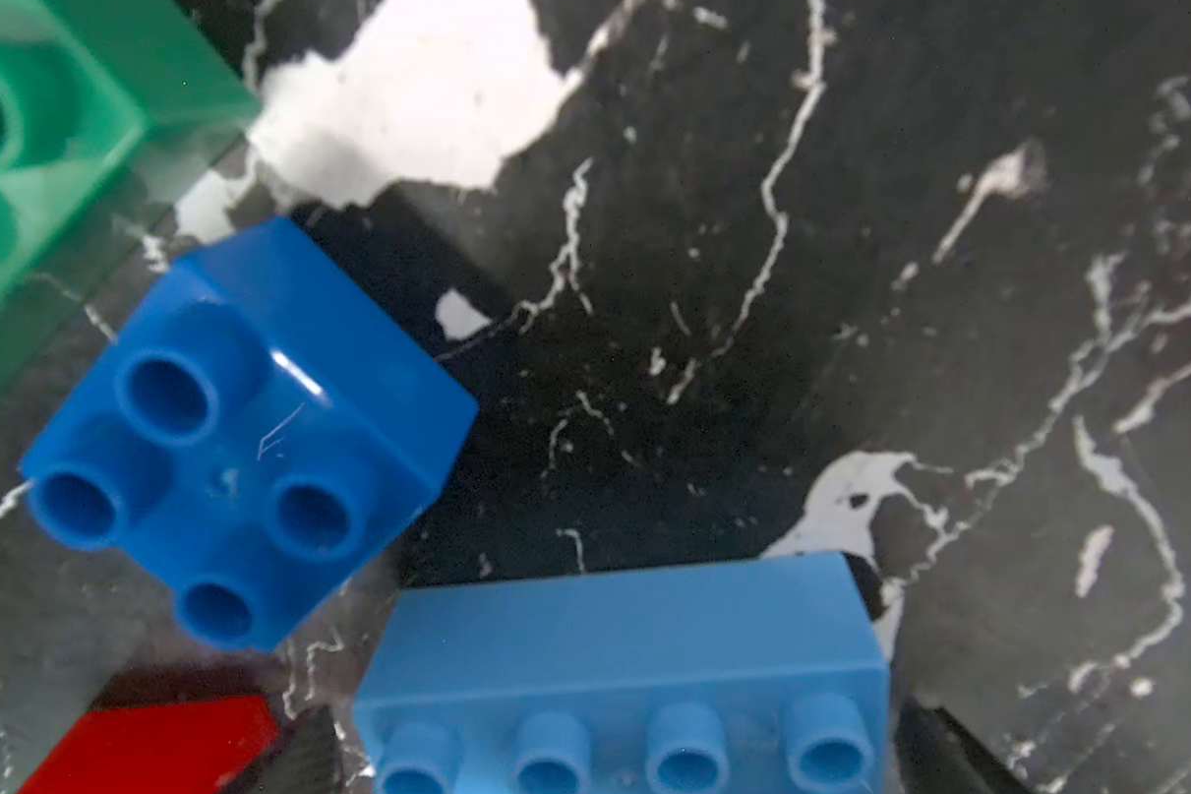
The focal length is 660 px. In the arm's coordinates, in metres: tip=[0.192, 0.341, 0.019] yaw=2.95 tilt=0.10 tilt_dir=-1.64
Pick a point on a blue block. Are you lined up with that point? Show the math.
Blue block: pixel (250, 446)
Going straight down, the gripper lands at: (630, 739)
Error right in the picture ≈ -0.037 m
Error up in the picture ≈ 0.051 m
Picture right, in the arm's axes = (cos(yaw), sin(yaw)) = (cos(2.95), sin(2.95)) = (-0.982, 0.190)
Picture up, in the arm's axes = (-sin(yaw), cos(yaw)) = (-0.190, -0.982)
Move = error right × picture right + error up × picture up = -0.037 × (-0.982, 0.190) + 0.051 × (-0.190, -0.982) = (0.027, -0.057) m
Target = tip + move = (0.192, 0.341) + (0.027, -0.057) = (0.219, 0.284) m
Length of the move = √(0.027² + (-0.057)²) = 0.063 m
Lined up (within 0.02 m)? 0.063 ≥ 0.02, so no
